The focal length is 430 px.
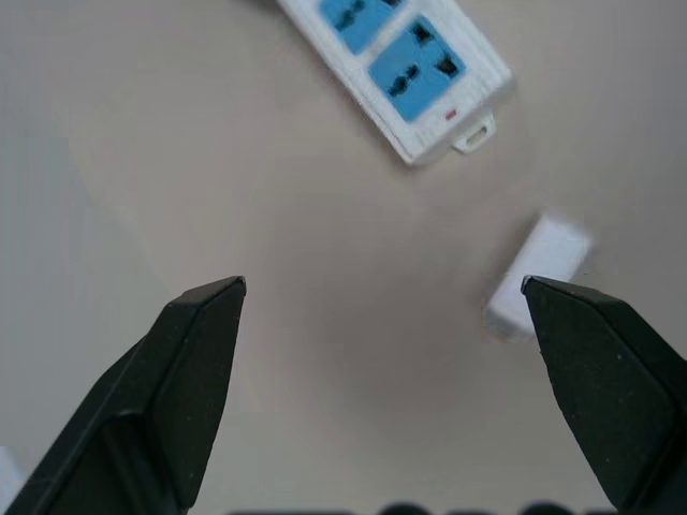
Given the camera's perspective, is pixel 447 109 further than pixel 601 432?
Yes

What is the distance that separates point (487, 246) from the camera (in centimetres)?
21.2

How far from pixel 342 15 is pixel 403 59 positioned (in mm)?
38

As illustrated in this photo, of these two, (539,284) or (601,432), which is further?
(539,284)

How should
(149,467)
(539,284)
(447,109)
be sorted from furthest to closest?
(447,109) → (539,284) → (149,467)

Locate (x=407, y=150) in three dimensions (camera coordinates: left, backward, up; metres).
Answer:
(-0.030, -0.200, 0.051)

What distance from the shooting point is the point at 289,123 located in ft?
0.809

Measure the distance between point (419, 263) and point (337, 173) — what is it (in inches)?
2.68

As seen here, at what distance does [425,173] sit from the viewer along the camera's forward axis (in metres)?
0.217

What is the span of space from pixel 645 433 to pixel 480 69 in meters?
0.156

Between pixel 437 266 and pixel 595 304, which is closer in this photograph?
pixel 595 304

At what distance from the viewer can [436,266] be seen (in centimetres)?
22.4

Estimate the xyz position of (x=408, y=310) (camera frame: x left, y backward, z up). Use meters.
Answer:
(-0.036, -0.234, -0.028)

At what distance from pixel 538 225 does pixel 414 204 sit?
0.211 ft

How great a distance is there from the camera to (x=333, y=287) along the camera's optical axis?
252 mm

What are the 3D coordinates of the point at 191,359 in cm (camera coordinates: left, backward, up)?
(2.5, -7.0, -1.7)

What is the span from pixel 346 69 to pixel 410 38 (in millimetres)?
34

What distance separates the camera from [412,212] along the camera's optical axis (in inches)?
8.85

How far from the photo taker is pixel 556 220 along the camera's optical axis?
0.581 ft

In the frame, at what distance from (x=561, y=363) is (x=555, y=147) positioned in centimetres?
13.4

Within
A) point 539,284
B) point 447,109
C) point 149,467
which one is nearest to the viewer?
point 149,467

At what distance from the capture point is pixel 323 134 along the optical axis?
0.238 metres

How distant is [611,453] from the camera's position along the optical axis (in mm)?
72
